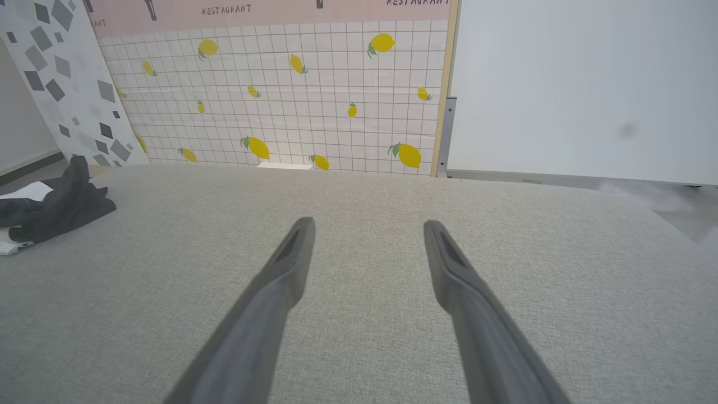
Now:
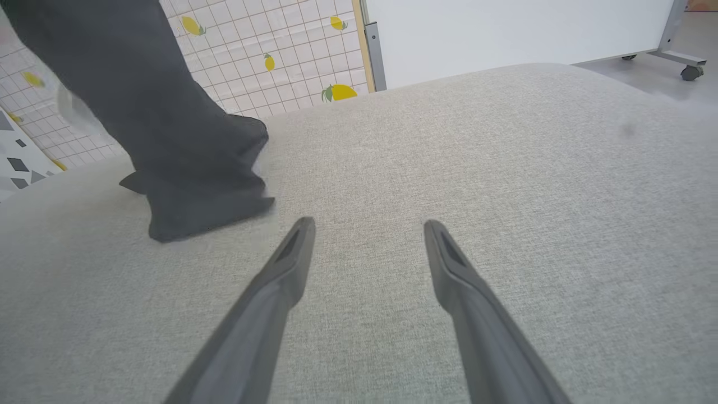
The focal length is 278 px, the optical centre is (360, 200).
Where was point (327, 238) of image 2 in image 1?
[412, 342]
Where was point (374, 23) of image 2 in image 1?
[454, 99]
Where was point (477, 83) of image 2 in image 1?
[555, 207]
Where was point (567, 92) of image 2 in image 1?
[644, 247]
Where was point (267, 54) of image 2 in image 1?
[352, 103]
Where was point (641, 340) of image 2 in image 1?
out of view
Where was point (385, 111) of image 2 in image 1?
[466, 212]
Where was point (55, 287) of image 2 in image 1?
[160, 299]
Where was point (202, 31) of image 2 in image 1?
[304, 70]
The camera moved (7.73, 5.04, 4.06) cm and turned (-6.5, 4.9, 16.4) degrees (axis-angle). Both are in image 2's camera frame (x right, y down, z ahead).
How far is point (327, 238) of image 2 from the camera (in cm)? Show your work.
Same point in image 1: (412, 342)
Lens distortion: small
Corrected for the turn = (412, 342) rotated by (6.5, -4.9, -16.4) degrees = (417, 287)
Disparity in x = 417 - 327 = 90 px
Pixels from centre = 417 - 360 = 57 px
Depth = (focal length * move right - pixels from centre * move ahead) / disparity = (278 * 7.73 - 57 * 4.06) / 90 = (2148.94 - 231.42) / 90 = 1917.52 / 90 = 21.3 cm
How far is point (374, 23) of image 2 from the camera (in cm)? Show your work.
Same point in image 1: (454, 99)
Lens distortion: small
Corrected for the turn = (454, 99) rotated by (6.5, -4.9, -16.4) degrees = (395, 44)
Disparity in x = 395 - 374 = 21 px
Pixels from centre = 395 - 360 = 35 px
Depth = (focal length * move right - pixels from centre * move ahead) / disparity = (278 * 7.73 - 35 * 4.06) / 21 = (2148.94 - 142.1) / 21 = 2006.84 / 21 = 95.6 cm
